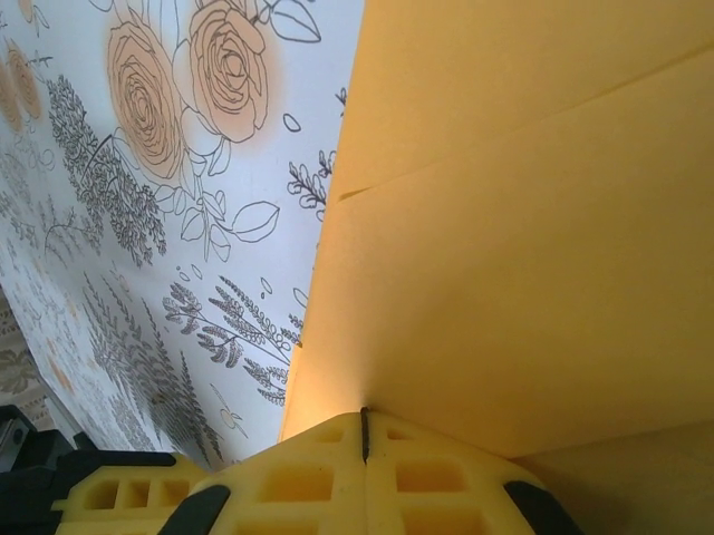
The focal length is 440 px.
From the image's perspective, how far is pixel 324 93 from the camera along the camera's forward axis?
7.0 centimetres

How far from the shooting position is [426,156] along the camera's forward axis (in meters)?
0.06

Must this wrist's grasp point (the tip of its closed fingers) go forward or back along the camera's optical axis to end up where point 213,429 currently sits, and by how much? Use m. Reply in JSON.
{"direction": "forward", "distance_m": 0.074}

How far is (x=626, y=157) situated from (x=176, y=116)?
9.6cm

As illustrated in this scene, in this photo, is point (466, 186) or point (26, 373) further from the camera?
point (26, 373)

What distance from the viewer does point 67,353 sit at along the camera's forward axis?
34.7 cm

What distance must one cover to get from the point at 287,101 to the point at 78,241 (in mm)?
175

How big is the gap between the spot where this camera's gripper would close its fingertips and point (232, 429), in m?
0.08

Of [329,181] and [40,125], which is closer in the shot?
[329,181]

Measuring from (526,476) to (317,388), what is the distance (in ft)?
0.17

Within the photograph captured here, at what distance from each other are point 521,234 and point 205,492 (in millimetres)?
56

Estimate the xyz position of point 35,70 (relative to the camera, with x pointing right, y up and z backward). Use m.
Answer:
(-0.121, 0.073, -0.161)

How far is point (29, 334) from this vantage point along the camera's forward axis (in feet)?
1.59

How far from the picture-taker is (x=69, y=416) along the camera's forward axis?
504 millimetres

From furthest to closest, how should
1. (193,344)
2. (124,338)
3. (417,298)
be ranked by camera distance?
1. (124,338)
2. (193,344)
3. (417,298)

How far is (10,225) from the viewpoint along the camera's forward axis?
31.7cm

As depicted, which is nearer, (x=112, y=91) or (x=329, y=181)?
(x=329, y=181)

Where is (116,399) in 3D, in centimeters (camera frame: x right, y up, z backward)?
(-15.6, -8.5, -27.6)

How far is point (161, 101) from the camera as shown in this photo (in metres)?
0.11

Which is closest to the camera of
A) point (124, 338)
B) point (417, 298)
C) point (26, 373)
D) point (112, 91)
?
point (417, 298)

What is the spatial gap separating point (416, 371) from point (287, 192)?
0.138ft

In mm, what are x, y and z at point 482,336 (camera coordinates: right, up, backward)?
(18, -10, -65)

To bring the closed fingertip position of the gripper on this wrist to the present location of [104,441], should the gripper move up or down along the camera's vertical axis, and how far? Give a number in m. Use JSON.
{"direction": "down", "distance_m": 0.120}

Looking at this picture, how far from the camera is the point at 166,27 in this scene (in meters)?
0.09

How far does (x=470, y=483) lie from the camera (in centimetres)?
6.3

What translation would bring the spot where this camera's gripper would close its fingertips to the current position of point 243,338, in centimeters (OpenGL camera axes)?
(-3.4, 1.6, -2.8)

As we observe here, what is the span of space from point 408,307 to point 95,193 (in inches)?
5.71
